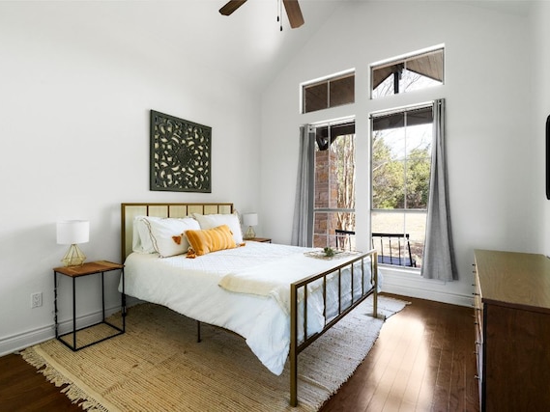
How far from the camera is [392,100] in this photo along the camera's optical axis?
378 cm

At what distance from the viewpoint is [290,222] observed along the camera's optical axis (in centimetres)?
469

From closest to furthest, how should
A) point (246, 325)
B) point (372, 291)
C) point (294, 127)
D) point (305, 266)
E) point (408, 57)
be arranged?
point (246, 325), point (305, 266), point (372, 291), point (408, 57), point (294, 127)

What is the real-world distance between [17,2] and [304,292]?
315cm

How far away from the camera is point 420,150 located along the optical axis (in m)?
3.70

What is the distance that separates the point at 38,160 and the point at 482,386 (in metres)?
3.35

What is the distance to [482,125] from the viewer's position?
10.6 feet

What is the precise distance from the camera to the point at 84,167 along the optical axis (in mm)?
2724

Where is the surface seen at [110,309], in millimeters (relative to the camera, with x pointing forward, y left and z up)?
(2959, 1700, -1069)

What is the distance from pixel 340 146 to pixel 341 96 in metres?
0.73

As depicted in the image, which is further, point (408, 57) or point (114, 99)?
point (408, 57)

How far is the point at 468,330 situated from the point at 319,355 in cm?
152

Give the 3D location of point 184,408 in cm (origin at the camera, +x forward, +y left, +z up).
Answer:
(163, 52, -116)

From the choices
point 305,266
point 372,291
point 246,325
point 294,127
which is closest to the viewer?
point 246,325

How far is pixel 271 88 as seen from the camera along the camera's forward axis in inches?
194

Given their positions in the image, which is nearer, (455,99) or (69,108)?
(69,108)

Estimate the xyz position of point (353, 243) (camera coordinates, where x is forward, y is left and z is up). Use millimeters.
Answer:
(4202, -1138, -549)

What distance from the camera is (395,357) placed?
222 centimetres

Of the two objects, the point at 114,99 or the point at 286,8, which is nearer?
the point at 286,8

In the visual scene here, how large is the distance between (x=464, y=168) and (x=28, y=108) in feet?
14.3

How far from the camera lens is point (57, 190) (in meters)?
2.54

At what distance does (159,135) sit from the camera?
11.0 feet

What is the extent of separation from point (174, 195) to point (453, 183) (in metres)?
3.37
